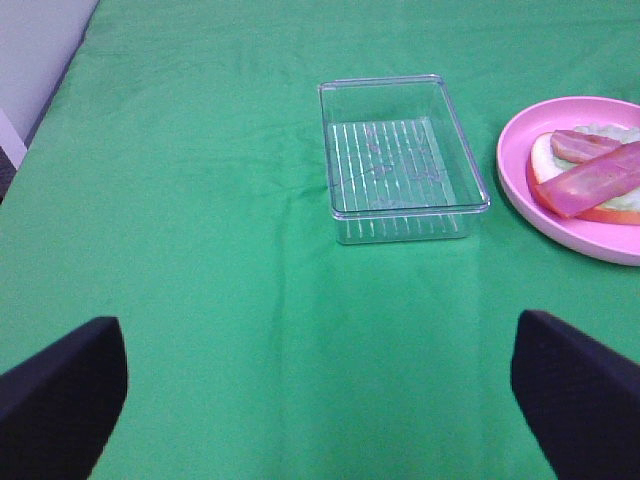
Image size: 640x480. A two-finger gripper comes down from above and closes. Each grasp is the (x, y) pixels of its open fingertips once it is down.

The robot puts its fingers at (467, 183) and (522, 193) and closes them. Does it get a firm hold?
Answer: No

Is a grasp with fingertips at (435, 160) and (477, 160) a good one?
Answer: Yes

